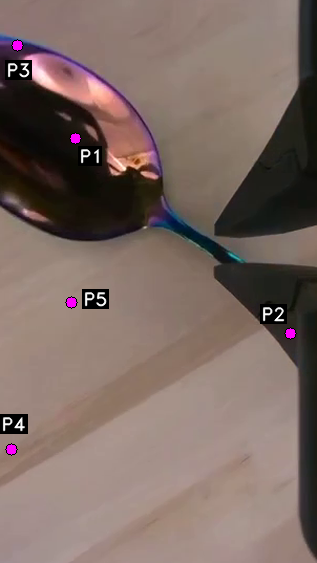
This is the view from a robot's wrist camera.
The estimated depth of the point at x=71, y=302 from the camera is 10.9cm.
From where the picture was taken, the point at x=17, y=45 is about 8.3cm away.
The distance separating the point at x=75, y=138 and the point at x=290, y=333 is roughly 7.2cm.
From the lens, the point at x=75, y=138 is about 9.0cm away.
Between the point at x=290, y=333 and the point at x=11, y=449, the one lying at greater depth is the point at x=11, y=449.
